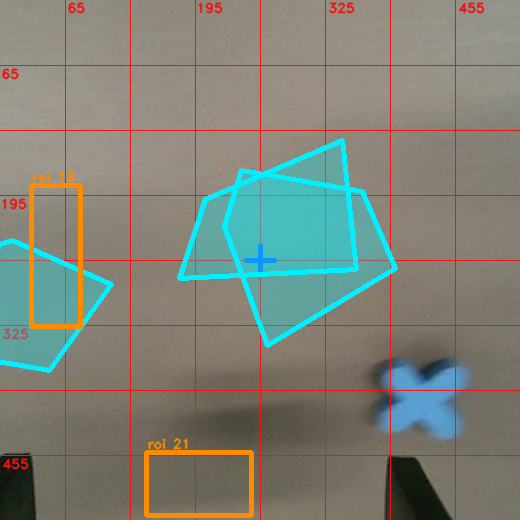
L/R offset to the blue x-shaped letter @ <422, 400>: right 2.5 inches
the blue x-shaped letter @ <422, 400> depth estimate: 7.3 inches
